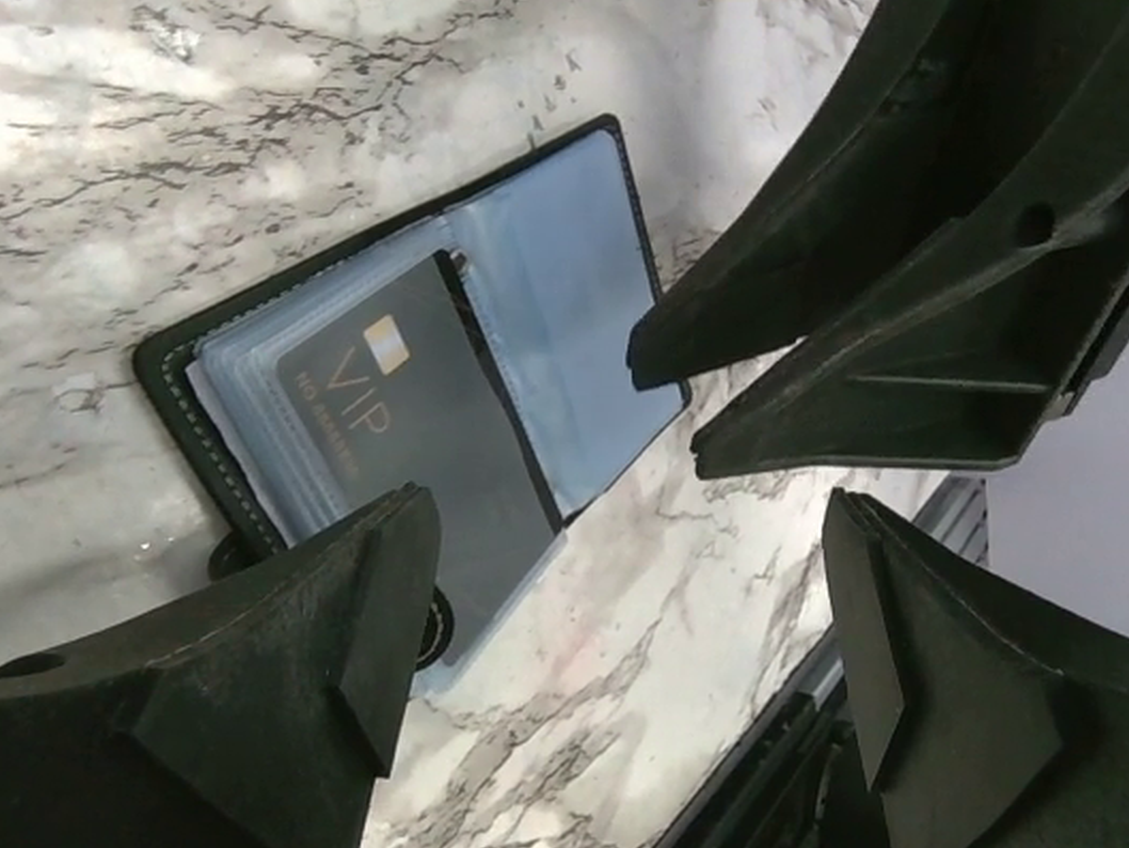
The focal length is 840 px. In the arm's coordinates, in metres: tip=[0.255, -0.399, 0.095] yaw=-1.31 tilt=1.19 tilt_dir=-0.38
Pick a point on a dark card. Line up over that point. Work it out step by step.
Dark card: pixel (391, 394)
Where the gripper would land: (346, 480)
Gap right in the image ≈ -0.002 m
Gap up in the image ≈ 0.021 m
Image right, in the arm's axes = (cos(yaw), sin(yaw)) = (cos(-1.31), sin(-1.31)) = (0.258, -0.966)
Image up, in the arm's axes = (-sin(yaw), cos(yaw)) = (0.966, 0.258)
Move = gap right * image right + gap up * image up = -0.002 * (0.258, -0.966) + 0.021 * (0.966, 0.258) = (0.020, 0.007) m
Target = tip + move = (0.255, -0.399) + (0.020, 0.007) = (0.275, -0.392) m
Length of the move = sqrt(0.020^2 + 0.007^2) = 0.021 m
Lined up before the move (within 0.02 m)? 0.021 >= 0.02, so no
